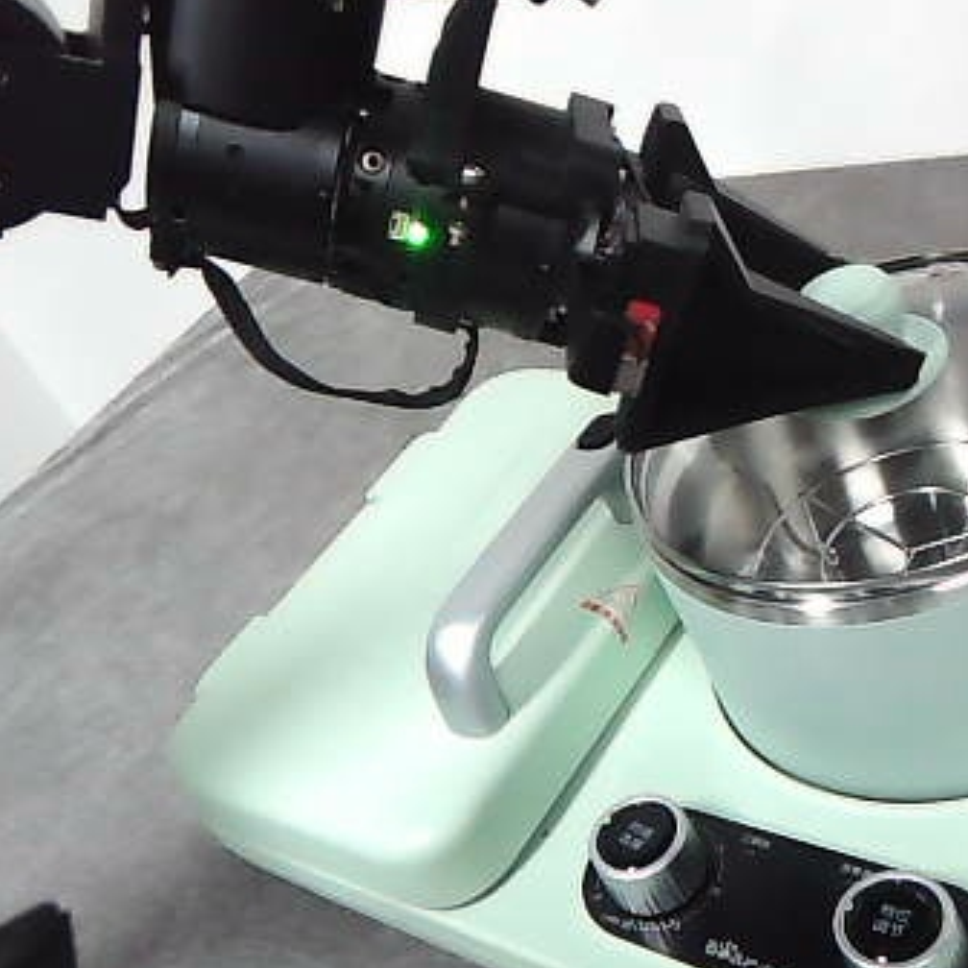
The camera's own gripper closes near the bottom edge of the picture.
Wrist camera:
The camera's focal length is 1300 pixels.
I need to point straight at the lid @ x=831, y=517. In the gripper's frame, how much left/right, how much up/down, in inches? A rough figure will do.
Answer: right 4 / down 2
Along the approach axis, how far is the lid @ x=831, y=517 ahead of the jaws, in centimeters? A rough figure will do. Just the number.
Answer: 31
